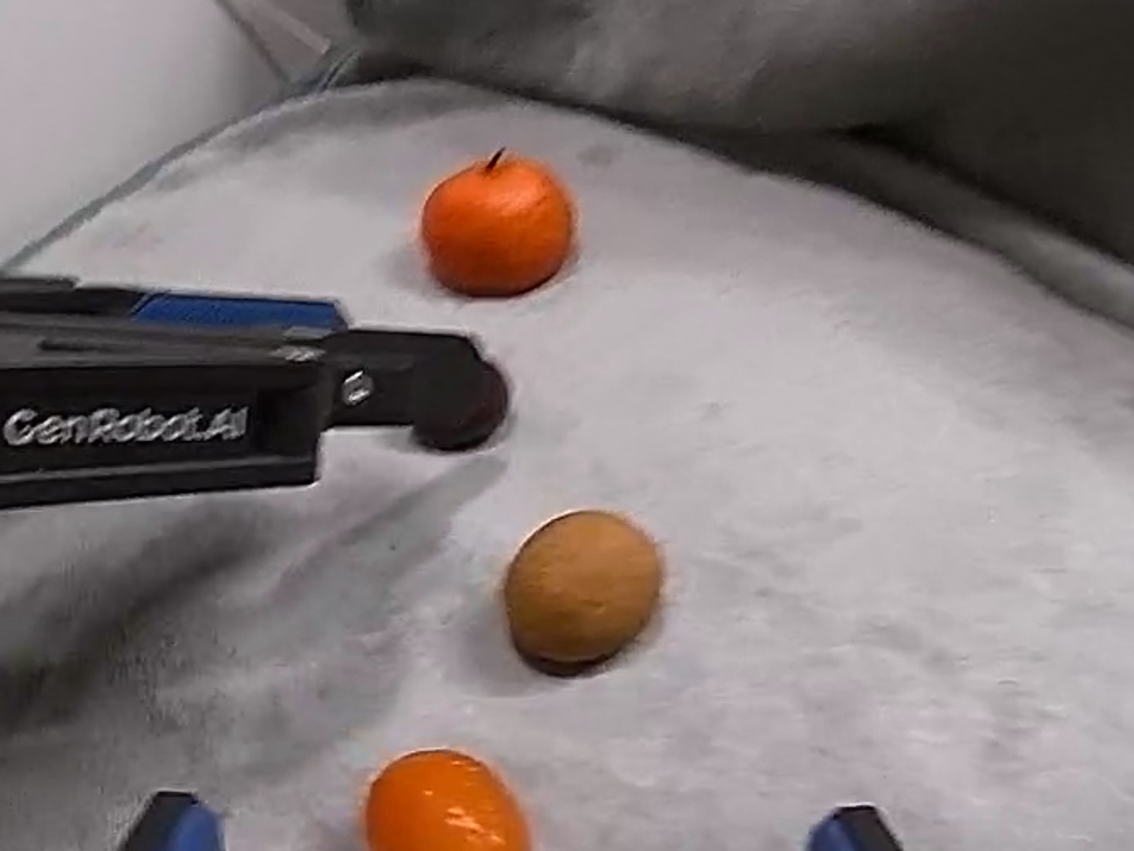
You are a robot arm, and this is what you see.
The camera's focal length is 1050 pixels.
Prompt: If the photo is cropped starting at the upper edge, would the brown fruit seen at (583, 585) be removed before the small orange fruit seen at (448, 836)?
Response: yes

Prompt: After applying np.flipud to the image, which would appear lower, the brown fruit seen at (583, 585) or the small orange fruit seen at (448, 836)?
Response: the brown fruit

